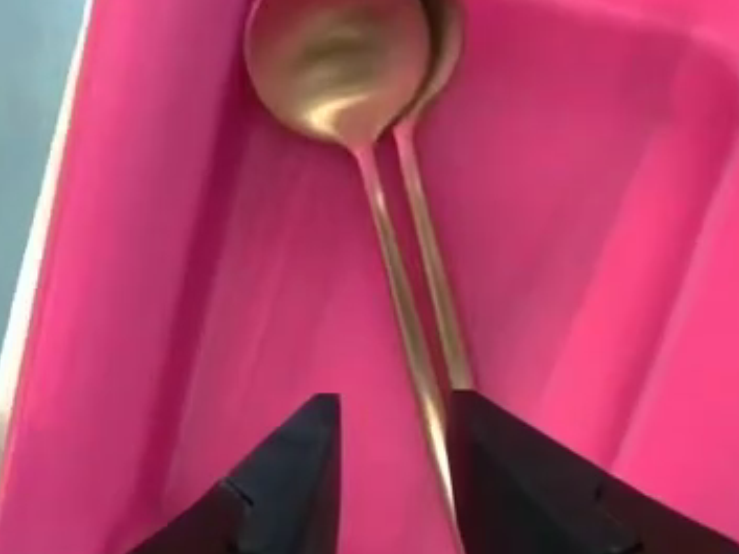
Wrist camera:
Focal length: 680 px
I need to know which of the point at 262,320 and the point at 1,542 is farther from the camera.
Checking the point at 262,320 against the point at 1,542, the farther from the camera turns out to be the point at 262,320.

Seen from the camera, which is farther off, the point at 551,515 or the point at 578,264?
Depth comparison of the point at 551,515 and the point at 578,264: the farther is the point at 578,264.

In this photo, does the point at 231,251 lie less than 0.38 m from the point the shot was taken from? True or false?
true

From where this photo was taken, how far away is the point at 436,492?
The point at 436,492 lies at roughly 0.167 m from the camera.

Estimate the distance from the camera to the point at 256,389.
Seen from the camera, the point at 256,389 lies at a depth of 0.169 m.

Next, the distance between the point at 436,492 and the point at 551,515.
Measured in 3D, the distance from the point at 436,492 to the point at 551,515 is 0.104 m.

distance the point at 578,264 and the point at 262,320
The distance of the point at 578,264 from the point at 262,320 is about 0.076 m.

